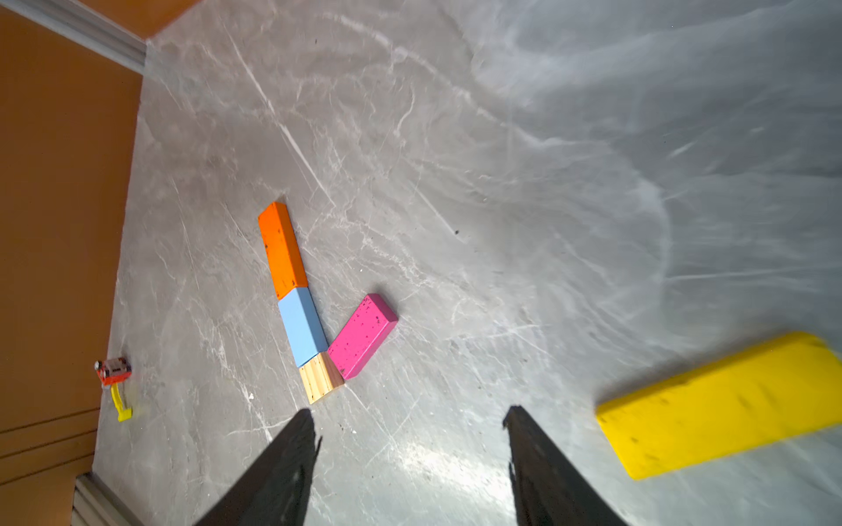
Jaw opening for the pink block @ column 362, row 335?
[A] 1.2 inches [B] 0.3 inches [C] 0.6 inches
[A]

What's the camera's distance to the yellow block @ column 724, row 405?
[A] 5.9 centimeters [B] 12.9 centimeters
[B]

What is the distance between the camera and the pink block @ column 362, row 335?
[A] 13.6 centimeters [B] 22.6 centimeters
[B]

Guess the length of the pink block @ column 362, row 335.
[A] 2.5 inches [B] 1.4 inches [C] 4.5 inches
[A]

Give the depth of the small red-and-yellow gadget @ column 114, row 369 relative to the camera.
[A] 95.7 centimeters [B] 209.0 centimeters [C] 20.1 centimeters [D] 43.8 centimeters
[D]

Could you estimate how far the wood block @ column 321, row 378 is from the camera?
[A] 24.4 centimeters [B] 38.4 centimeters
[A]

